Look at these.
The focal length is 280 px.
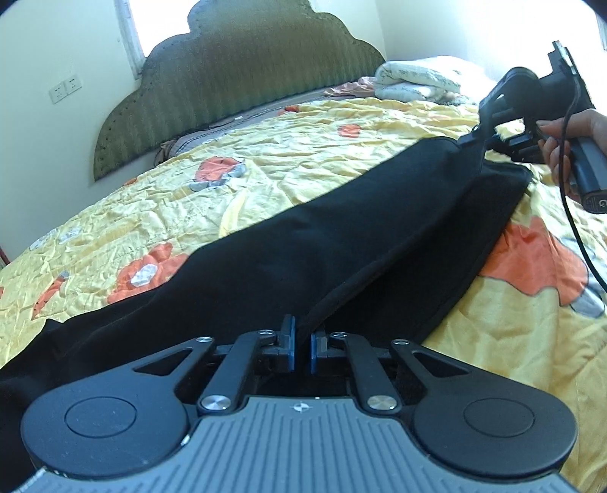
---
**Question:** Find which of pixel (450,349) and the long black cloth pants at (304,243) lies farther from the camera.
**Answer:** The long black cloth pants at (304,243).

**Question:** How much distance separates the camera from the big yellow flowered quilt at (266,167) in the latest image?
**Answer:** About 42.7 cm.

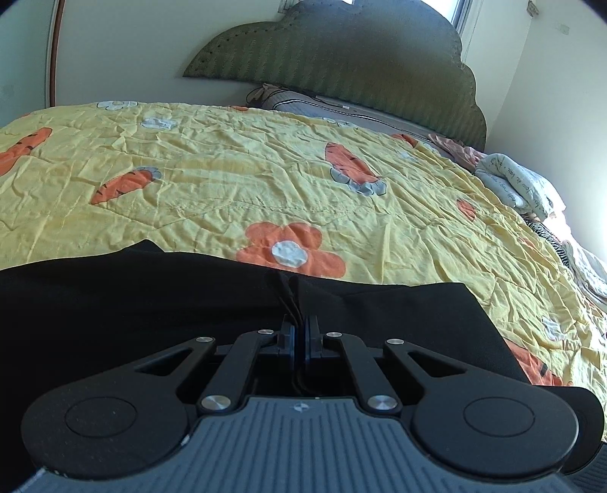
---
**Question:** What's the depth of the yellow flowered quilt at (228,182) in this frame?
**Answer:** About 33.1 cm.

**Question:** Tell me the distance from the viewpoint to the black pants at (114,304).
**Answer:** About 15.9 cm.

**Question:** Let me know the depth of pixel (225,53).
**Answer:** About 105.8 cm.

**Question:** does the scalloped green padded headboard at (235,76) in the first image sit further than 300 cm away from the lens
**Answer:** No.

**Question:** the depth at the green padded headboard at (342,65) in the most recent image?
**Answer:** About 122.6 cm.

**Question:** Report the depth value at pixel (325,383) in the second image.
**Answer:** About 9.3 cm.

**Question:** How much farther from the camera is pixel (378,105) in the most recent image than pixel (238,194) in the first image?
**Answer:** 106.8 cm.

